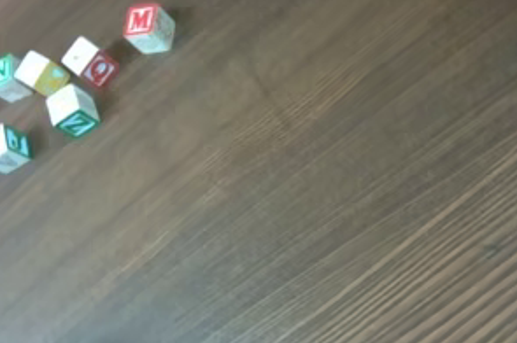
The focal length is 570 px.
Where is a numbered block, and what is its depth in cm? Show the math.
Location: (149, 25)
Edge pixels: (125, 28), (174, 28)
Apparent size = 174 − 125 = 49 px
Actual size ≈ 4.1 cm
Depth = focal length × actual size / apparent size = 570 × 4.1 / 49 = 47.7 cm
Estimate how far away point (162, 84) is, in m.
0.50
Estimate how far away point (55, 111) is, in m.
0.49
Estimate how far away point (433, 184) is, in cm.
39.4
